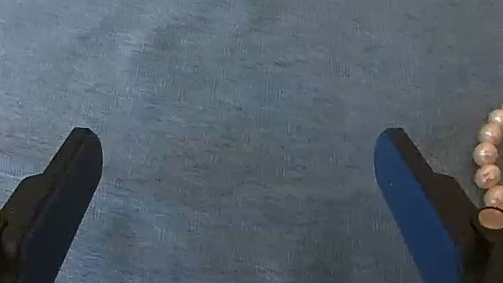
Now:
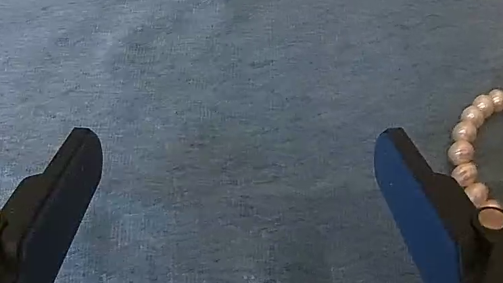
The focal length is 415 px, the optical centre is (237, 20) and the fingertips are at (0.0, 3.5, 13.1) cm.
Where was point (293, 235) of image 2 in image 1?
[316, 237]
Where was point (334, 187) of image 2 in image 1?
[356, 190]
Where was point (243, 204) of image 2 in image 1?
[267, 205]
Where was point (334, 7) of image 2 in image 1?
[356, 8]
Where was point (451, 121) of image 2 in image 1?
[472, 123]
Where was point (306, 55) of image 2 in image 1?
[329, 57]
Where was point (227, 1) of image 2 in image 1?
[250, 1]
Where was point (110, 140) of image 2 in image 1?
[135, 139]
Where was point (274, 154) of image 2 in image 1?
[297, 155]
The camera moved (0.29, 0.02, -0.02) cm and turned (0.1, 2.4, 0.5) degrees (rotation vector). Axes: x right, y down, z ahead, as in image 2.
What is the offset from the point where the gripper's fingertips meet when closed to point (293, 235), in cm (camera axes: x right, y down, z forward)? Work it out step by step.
In image 1: (316, 237)
Lens distortion: too large to triangulate
Depth by eye ≈ 12.0 cm
Right of the camera ≈ 1.8 cm
Down from the camera ≈ 6.9 cm
From the fingertips = (right, down, depth) - fingertips = (1.8, 6.9, 12.0) - (0.0, 3.5, 13.1) = (1.8, 3.4, -1.1) cm
Between the fingers? no
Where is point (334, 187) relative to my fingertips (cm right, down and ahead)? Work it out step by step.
In image 1: (356, 190)
Lens distortion: too large to triangulate
Depth by eye ≈ 13.1 cm
Right of the camera ≈ 3.3 cm
Down from the camera ≈ 5.7 cm
From the fingertips = (right, down, depth) - fingertips = (3.3, 5.7, 13.1) - (0.0, 3.5, 13.1) = (3.3, 2.2, 0.0) cm
Between the fingers? no
